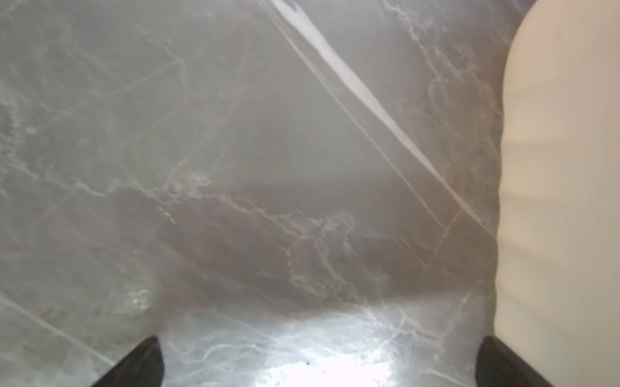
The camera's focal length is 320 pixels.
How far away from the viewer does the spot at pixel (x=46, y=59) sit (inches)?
3.9 in.
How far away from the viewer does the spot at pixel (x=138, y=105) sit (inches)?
4.1 in.
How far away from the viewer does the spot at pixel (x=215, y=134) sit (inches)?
4.2 in.
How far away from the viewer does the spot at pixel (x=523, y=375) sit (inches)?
3.1 in.
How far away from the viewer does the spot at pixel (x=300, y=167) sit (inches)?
4.4 in.
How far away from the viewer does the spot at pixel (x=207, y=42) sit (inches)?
4.1 in.
